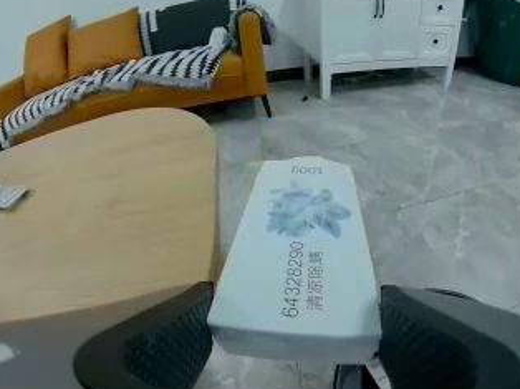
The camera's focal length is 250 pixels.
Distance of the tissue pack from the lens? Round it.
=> 4 inches
